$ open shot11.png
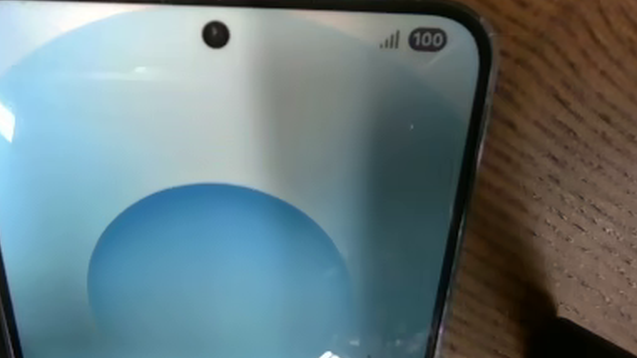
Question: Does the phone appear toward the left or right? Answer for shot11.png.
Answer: left

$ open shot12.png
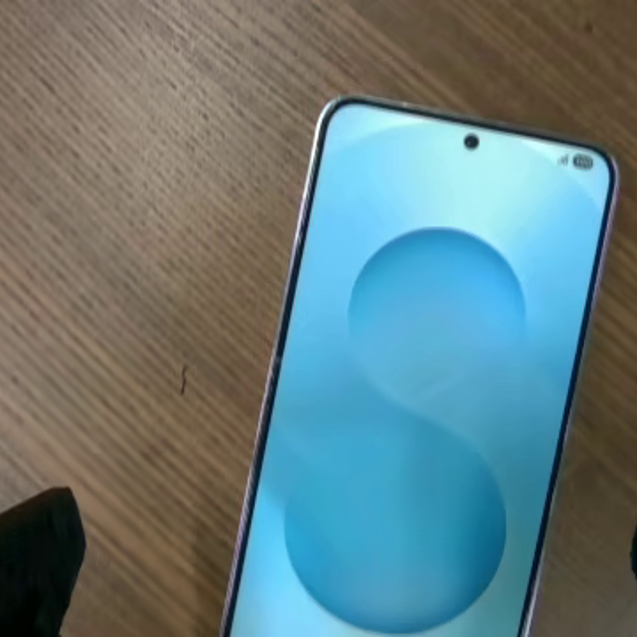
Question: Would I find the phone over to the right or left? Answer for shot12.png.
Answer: right

